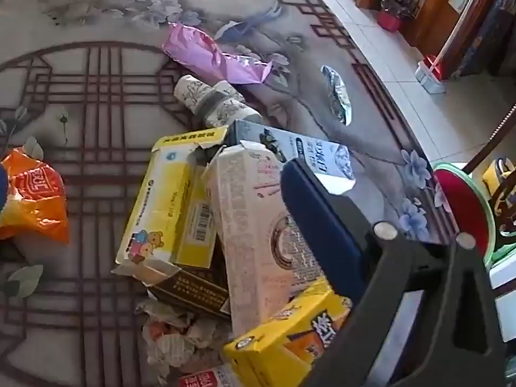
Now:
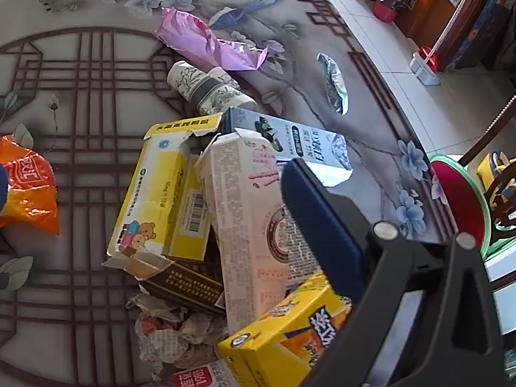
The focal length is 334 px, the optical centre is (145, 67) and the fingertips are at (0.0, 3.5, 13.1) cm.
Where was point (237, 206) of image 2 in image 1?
[242, 215]
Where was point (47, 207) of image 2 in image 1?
[58, 217]
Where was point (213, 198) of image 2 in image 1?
[219, 207]
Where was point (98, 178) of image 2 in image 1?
[107, 189]
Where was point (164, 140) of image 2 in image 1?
[171, 152]
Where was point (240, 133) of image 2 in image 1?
[245, 145]
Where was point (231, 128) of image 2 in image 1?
[236, 140]
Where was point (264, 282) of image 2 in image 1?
[268, 288]
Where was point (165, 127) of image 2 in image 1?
[173, 139]
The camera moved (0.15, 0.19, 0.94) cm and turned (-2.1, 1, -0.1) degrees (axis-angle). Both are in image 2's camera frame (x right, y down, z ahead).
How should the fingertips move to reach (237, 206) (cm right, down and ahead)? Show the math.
In image 1: (242, 215)
Lens distortion: too large to triangulate
Depth by eye ≈ 19.8 cm
Right of the camera ≈ 6.0 cm
Down from the camera ≈ 9.1 cm
Offset = (right, down, depth) - fingertips = (6.0, 9.1, 19.8) - (0.0, 3.5, 13.1) = (6.0, 5.6, 6.7) cm
If I closed now, would that point be between the fingertips? no
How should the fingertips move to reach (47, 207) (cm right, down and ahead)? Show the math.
In image 1: (58, 217)
Lens distortion: too large to triangulate
Depth by eye ≈ 25.2 cm
Right of the camera ≈ -8.1 cm
Down from the camera ≈ 11.7 cm
Offset = (right, down, depth) - fingertips = (-8.1, 11.7, 25.2) - (0.0, 3.5, 13.1) = (-8.1, 8.2, 12.1) cm
If I closed now, would that point be between the fingertips? no
